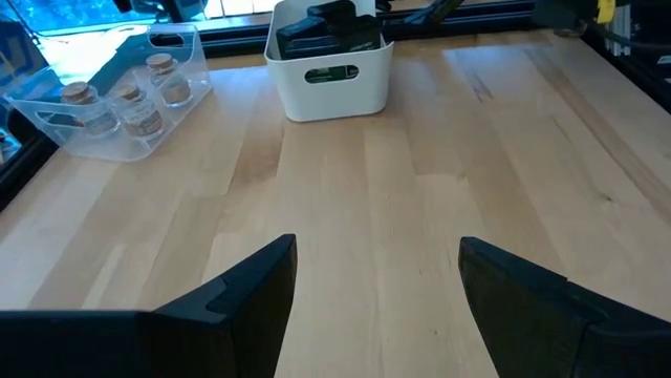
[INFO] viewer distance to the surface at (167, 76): 41.9 centimetres
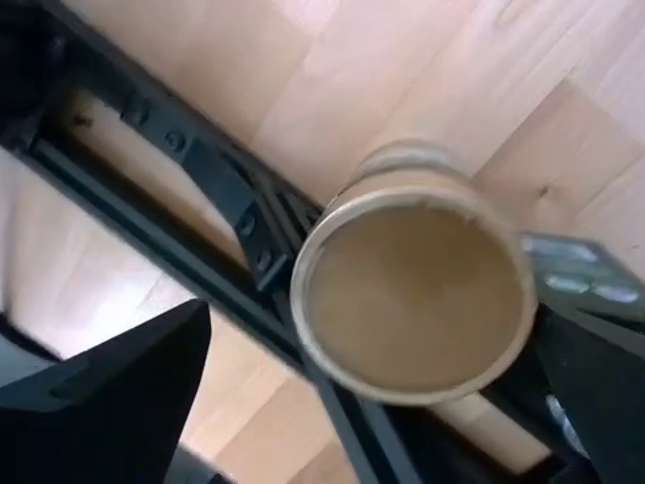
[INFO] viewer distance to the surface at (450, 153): 19.6 centimetres
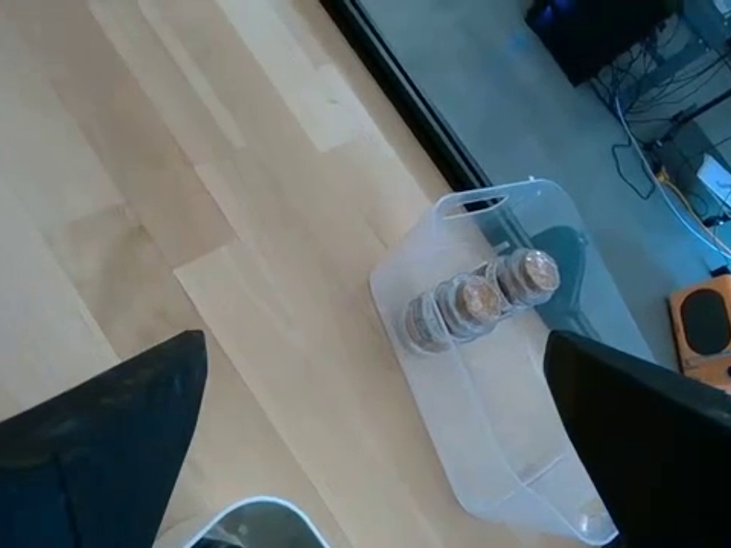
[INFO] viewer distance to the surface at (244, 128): 33.0 centimetres
